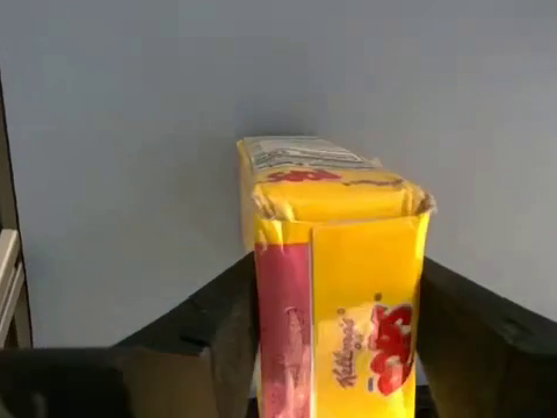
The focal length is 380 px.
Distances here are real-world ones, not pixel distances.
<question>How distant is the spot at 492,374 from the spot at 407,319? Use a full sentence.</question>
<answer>The Euclidean distance from the spot at 407,319 to the spot at 492,374 measures 0.025 m.</answer>
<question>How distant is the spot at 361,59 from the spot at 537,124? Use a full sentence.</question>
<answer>The Euclidean distance from the spot at 537,124 to the spot at 361,59 measures 0.112 m.</answer>
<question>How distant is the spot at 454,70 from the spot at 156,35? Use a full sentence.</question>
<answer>The Euclidean distance from the spot at 156,35 to the spot at 454,70 measures 0.153 m.</answer>
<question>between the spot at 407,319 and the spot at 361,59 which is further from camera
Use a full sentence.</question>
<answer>Between the spot at 407,319 and the spot at 361,59, the more distant from the lens is the spot at 361,59.</answer>
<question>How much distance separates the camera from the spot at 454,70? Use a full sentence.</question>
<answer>As far as I can tell, the spot at 454,70 is 0.196 m from the camera.</answer>
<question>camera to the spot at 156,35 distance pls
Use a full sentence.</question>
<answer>The z-distance from the camera to the spot at 156,35 is 0.182 m.</answer>
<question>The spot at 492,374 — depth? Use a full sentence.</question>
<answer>The spot at 492,374 lies at roughly 0.062 m from the camera.</answer>
